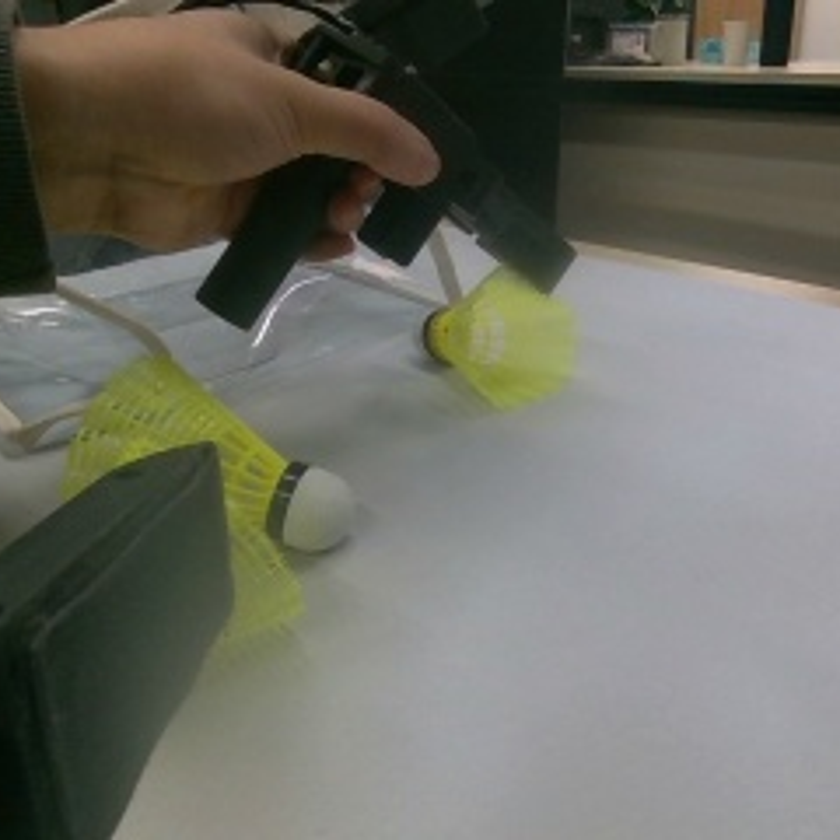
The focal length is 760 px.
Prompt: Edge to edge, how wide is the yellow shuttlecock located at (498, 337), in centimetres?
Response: 6.0 centimetres

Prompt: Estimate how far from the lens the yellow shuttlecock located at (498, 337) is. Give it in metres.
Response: 0.331 metres

